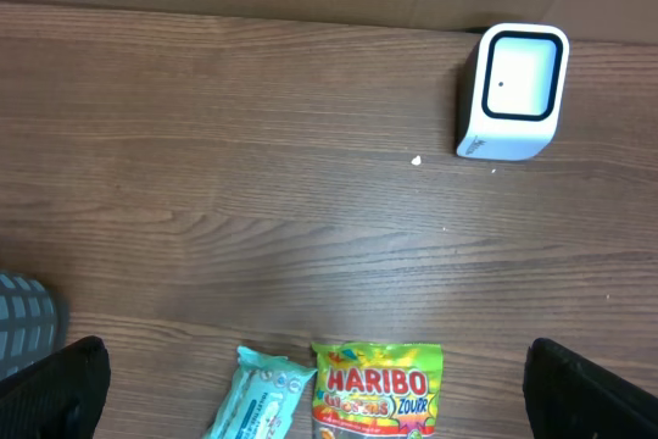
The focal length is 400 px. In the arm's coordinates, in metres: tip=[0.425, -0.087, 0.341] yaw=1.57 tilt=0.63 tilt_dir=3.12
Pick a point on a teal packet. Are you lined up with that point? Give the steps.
Teal packet: at (254, 416)
Where the gripper would land if lowered straight down: (305, 306)
Gap right in the picture ≈ -0.050 m
Gap up in the picture ≈ -0.106 m
Picture right, in the arm's axes = (cos(yaw), sin(yaw)) = (cos(1.57), sin(1.57)) = (0.001, 1.000)
Picture up, in the arm's axes = (-sin(yaw), cos(yaw)) = (-1.000, 0.001)
Move = gap right × picture right + gap up × picture up = -0.050 × (0.001, 1.000) + (-0.106) × (-1.000, 0.001) = (0.106, -0.050) m
Target = tip + move = (0.425, -0.087) + (0.106, -0.050) = (0.531, -0.137) m
Length of the move = √(0.106² + (-0.050)²) = 0.117 m
Lined up (within 0.02 m)? 0.117 ≥ 0.02, so no
